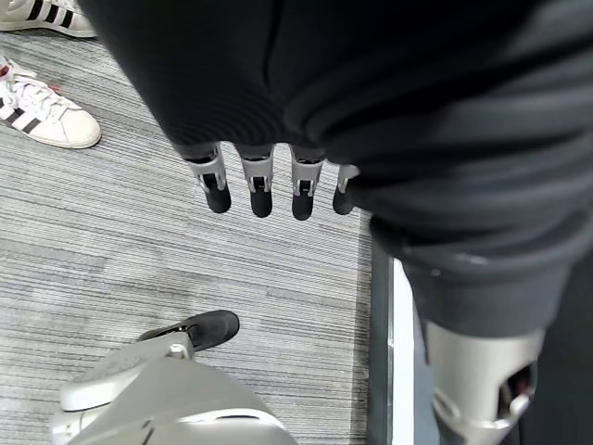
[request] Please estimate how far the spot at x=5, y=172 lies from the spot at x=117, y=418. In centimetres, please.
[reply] Roughly 60.9 centimetres in a straight line.
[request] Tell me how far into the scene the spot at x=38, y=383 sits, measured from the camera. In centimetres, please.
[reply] Estimated at 46.9 centimetres.
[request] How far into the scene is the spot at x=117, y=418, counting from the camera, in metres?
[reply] 0.137 metres, roughly.
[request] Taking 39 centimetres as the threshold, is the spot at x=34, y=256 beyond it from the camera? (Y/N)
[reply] Y
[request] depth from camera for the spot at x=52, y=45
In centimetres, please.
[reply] It's about 57.8 centimetres away.
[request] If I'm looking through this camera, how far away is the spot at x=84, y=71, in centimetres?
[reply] Roughly 59.2 centimetres.
